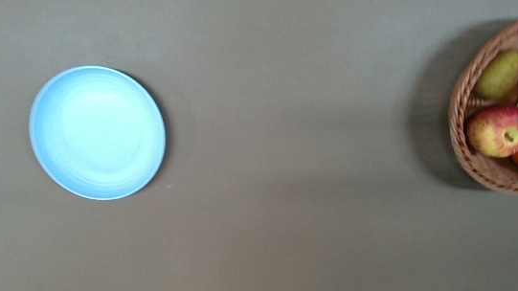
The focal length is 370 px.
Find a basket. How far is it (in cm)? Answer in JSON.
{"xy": [497, 174], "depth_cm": 53.8}
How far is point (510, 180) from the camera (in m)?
0.535
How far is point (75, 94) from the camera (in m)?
0.547
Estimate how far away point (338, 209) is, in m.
0.604
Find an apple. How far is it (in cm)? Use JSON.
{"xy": [497, 131], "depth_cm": 49.2}
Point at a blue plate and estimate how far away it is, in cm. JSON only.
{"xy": [97, 125], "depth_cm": 56.3}
